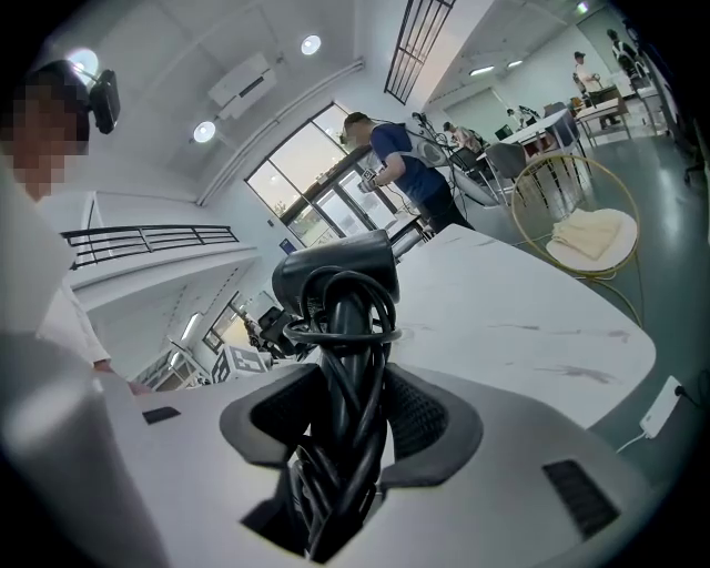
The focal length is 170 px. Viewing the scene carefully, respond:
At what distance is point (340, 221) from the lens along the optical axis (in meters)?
4.526

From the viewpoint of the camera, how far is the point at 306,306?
0.403ft

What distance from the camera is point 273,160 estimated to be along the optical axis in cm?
412.1

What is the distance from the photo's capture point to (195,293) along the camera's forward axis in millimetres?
3110

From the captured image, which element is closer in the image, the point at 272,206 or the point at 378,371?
the point at 378,371

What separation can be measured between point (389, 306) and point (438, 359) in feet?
0.664

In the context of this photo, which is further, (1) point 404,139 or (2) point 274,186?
(2) point 274,186

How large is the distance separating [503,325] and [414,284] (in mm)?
308

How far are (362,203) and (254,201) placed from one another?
3112 mm

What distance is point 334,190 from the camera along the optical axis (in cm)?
434.6

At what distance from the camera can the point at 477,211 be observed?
2328 mm

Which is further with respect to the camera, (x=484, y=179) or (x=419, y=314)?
(x=484, y=179)

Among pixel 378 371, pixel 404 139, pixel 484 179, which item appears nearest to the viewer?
pixel 378 371

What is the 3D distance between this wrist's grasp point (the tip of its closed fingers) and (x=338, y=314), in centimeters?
3.1

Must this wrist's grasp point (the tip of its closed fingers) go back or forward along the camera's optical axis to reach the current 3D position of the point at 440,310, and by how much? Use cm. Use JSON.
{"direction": "forward", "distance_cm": 22.0}

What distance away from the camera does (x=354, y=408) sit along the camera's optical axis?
0.080 metres

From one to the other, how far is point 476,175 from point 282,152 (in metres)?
5.028

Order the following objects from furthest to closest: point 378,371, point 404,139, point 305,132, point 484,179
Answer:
point 305,132
point 484,179
point 404,139
point 378,371

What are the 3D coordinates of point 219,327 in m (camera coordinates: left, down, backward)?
(4.811, 1.715, -5.051)

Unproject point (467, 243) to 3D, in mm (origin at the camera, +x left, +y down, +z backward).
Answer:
(-336, -108, -425)

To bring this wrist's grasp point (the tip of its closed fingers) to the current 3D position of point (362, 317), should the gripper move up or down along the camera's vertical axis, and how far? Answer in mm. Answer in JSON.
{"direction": "up", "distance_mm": 28}

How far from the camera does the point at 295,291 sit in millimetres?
134

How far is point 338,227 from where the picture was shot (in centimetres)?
455.6

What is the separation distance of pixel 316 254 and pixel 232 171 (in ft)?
18.731

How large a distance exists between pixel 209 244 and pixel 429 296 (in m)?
4.134

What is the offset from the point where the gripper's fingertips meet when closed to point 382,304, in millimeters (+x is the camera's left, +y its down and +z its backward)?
(-28, -36, -9)

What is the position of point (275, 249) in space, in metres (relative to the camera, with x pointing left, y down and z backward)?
(2.143, -0.894, -4.461)
